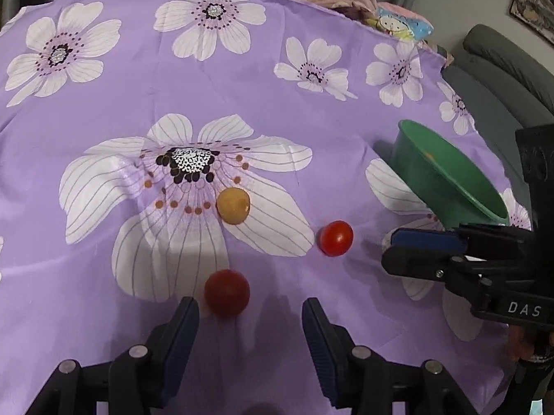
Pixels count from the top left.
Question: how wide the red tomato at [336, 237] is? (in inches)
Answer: About 1.2 inches

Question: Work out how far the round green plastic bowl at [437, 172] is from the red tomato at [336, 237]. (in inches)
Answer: About 5.8 inches

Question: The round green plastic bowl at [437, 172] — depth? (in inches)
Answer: About 8.1 inches

